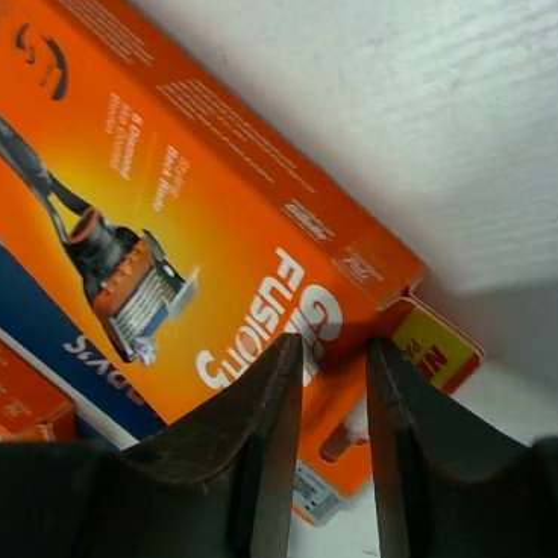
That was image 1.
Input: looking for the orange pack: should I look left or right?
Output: left
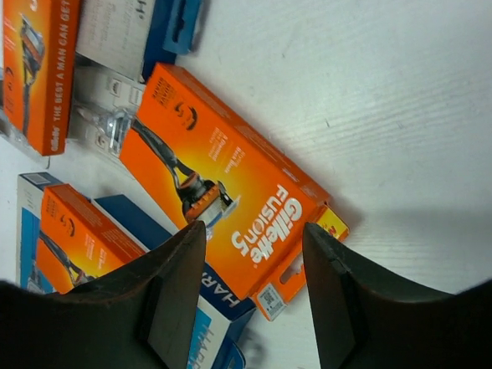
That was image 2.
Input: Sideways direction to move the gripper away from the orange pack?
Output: right
